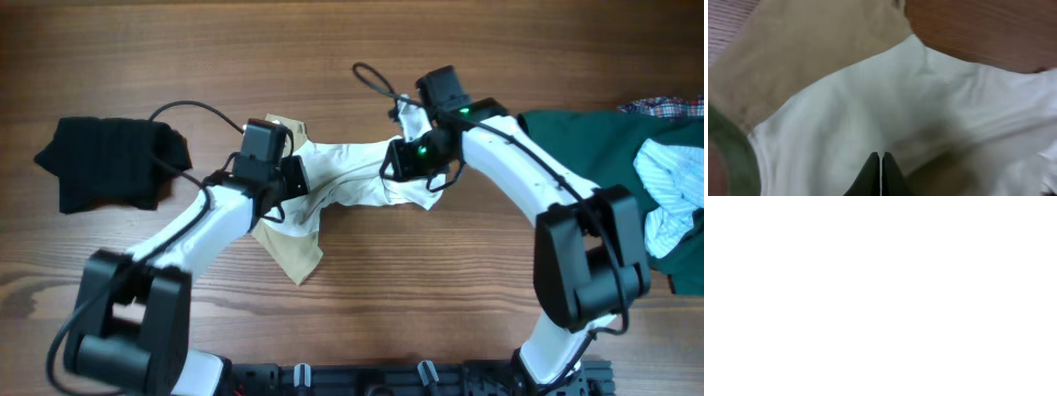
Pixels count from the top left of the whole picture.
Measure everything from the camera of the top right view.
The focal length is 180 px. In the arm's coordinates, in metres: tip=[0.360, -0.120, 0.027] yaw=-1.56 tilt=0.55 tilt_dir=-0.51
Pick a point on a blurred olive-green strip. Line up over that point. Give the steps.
Blurred olive-green strip: at (730, 147)
Going straight down, the gripper lands at: (867, 144)
Gap right in the picture ≈ -0.083 m
Gap up in the picture ≈ 0.004 m
Picture right, in the arm's axes = (cos(yaw), sin(yaw)) = (cos(-1.56), sin(-1.56)) = (0.011, -1.000)
Picture up, in the arm's axes = (-sin(yaw), cos(yaw)) = (1.000, 0.011)
Move = gap right × picture right + gap up × picture up = -0.083 × (0.011, -1.000) + 0.004 × (1.000, 0.011) = (0.003, 0.083) m
Target = tip + move = (0.360, -0.120) + (0.003, 0.083) = (0.363, -0.037) m
Length of the move = √(0.003² + 0.083²) = 0.083 m
Lined up already (within 0.02 m)? 0.083 ≥ 0.02, so no
